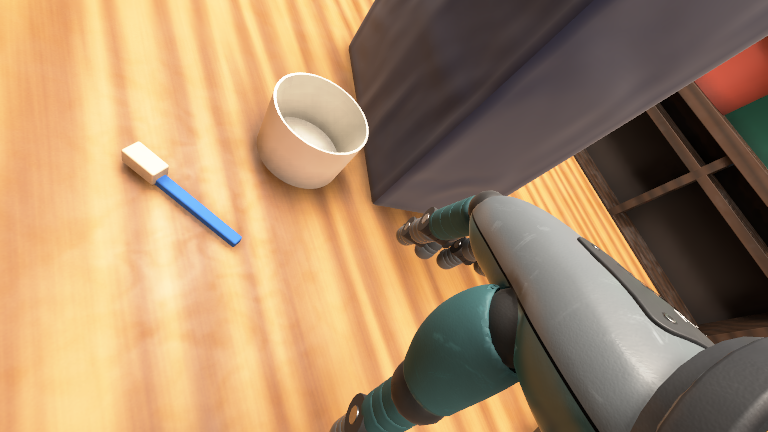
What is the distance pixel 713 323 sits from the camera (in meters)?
1.235

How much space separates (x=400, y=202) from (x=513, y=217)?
13.56 inches

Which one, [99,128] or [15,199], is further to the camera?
[99,128]

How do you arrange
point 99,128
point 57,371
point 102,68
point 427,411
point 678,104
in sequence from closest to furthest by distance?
point 427,411 < point 57,371 < point 99,128 < point 102,68 < point 678,104

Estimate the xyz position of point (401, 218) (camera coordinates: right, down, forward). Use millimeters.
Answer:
(25, 4, 472)

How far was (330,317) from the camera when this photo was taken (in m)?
0.348

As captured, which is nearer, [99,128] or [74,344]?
[74,344]

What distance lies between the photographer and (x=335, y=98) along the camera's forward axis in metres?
0.413

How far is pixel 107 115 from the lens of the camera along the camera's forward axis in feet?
1.042

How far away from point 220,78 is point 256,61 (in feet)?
0.223

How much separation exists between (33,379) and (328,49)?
533 mm

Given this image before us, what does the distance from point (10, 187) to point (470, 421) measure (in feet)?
1.571

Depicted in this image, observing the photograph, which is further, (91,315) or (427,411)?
(91,315)

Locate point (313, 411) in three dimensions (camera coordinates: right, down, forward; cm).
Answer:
(-6.3, 17.5, 29.9)

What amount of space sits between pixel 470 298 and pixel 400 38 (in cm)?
43.1

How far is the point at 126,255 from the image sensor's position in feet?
0.904

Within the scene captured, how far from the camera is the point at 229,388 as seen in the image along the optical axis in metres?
0.273

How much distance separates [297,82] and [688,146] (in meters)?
1.428

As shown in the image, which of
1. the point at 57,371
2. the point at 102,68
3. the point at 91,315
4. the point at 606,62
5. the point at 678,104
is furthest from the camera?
the point at 678,104

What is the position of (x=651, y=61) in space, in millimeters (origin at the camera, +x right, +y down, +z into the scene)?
(236, -136, 296)

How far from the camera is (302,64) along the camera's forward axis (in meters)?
0.506

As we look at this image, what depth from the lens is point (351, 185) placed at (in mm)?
448

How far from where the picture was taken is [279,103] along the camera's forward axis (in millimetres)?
394
